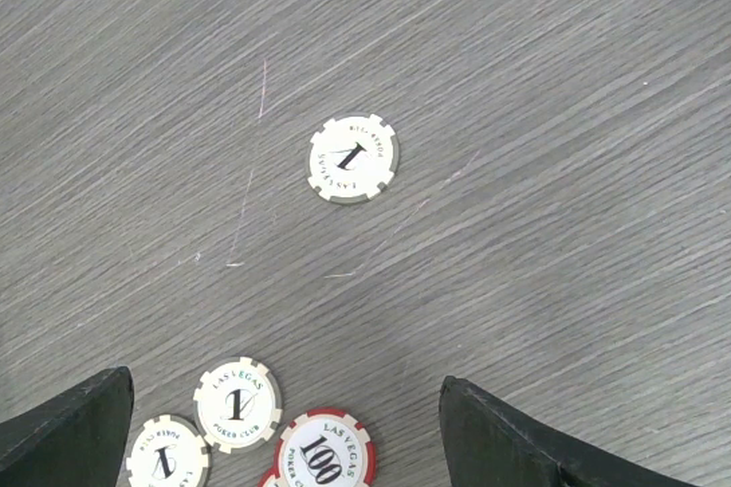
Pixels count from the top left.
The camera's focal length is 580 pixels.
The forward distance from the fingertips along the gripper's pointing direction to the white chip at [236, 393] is 48 millimetres.
